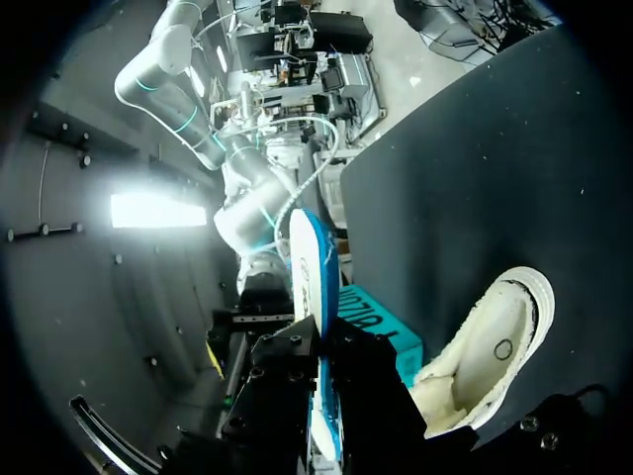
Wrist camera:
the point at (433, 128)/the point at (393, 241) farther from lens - The point at (393, 241).
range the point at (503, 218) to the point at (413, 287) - 22.1cm.
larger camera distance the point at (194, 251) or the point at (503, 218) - The point at (194, 251).
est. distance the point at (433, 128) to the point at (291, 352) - 28.1cm.
